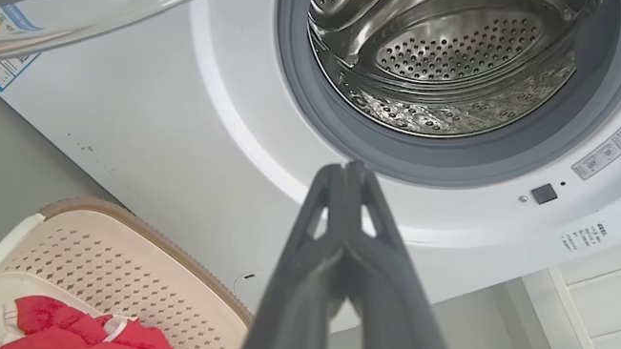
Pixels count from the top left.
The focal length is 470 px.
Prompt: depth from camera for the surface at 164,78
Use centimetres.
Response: Around 49 cm.

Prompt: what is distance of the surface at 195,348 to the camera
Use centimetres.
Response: Around 57 cm.

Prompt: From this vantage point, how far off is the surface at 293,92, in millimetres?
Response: Around 498 mm.

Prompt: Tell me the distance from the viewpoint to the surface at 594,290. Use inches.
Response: Around 70 in.

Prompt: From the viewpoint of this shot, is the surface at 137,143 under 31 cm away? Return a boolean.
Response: False

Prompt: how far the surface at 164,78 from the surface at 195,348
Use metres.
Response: Around 0.31 m.

